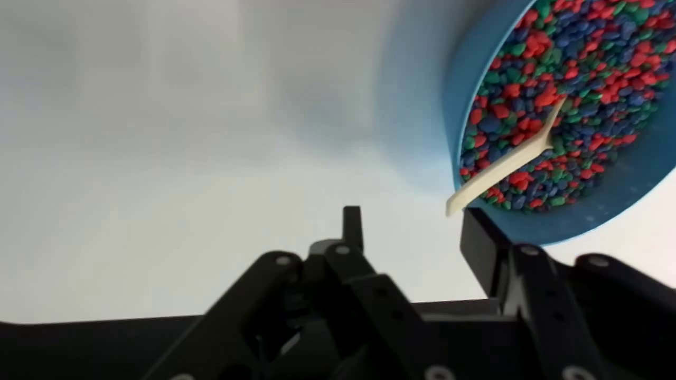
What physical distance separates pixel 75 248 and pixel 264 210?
10.8cm

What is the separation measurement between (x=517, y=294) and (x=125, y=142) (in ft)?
0.624

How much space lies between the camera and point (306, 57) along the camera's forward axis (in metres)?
0.202

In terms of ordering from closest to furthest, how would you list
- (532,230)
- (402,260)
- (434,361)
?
(434,361) < (532,230) < (402,260)

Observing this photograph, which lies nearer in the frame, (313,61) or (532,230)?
(313,61)

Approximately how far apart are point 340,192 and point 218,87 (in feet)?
0.335

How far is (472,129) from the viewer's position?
0.217 metres

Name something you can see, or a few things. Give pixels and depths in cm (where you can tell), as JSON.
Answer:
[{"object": "white spoon", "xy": [498, 171]}, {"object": "blue bowl", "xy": [628, 179], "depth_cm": 25.4}]

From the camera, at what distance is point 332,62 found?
0.208m

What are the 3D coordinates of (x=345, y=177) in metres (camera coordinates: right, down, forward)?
(0.003, -0.009, 0.252)

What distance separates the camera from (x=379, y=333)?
0.081 m

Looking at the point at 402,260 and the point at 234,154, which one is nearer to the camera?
the point at 234,154

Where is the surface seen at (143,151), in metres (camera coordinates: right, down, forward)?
(-0.103, -0.021, 0.203)

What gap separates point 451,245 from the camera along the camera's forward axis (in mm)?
325

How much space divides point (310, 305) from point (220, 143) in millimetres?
127

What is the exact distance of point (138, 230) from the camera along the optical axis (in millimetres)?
228

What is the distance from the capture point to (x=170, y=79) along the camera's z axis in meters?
0.188

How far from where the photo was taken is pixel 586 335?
0.081 meters
